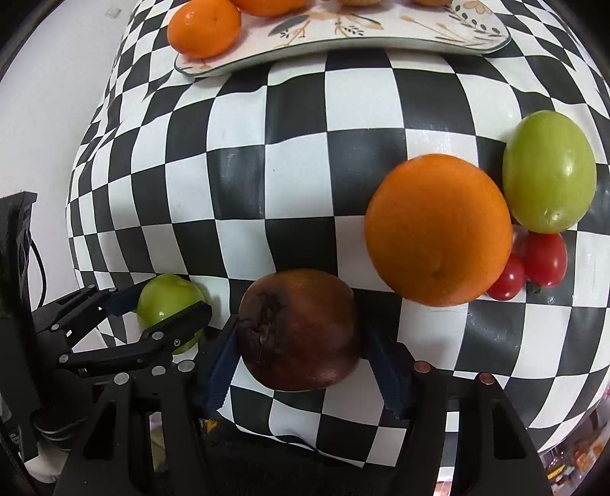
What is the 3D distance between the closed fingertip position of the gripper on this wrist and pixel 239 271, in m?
0.05

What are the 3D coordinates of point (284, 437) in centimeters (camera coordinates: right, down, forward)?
(-1.4, 13.8, 14.3)

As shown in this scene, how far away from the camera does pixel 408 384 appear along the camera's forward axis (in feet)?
0.21

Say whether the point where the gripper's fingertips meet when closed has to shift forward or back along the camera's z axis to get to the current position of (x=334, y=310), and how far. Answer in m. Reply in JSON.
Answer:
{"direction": "back", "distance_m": 0.034}

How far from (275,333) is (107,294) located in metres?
0.12

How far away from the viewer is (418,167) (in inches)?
2.93

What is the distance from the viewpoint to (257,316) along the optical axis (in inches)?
3.79

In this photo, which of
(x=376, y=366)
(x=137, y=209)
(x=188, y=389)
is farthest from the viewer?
(x=137, y=209)

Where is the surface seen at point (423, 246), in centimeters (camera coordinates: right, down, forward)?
(4.1, -0.4, 7.3)

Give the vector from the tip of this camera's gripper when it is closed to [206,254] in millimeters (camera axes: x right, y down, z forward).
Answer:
(-65, -39, 17)

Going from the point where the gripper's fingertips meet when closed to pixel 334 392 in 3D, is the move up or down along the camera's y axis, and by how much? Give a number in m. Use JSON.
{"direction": "down", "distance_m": 0.045}

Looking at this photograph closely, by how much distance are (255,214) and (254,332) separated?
6.6cm

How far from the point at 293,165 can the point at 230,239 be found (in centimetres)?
5.8

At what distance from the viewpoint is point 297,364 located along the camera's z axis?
3.47 inches

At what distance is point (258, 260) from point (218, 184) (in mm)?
53

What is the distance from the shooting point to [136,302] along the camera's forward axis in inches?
5.00

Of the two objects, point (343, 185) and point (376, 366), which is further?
point (343, 185)

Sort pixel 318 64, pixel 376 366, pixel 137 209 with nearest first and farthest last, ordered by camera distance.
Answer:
pixel 376 366
pixel 318 64
pixel 137 209

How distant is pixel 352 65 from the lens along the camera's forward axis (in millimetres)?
100

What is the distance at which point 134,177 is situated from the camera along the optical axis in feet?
0.47

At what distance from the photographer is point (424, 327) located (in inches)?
4.12

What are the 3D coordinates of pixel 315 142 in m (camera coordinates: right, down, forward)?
(0.006, -0.059, 0.109)

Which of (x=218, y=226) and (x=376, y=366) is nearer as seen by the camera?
(x=376, y=366)

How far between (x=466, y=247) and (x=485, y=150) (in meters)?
0.06

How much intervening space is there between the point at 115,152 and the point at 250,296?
0.626 feet

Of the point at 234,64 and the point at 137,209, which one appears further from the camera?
the point at 137,209

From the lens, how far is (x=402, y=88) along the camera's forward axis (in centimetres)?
9.1
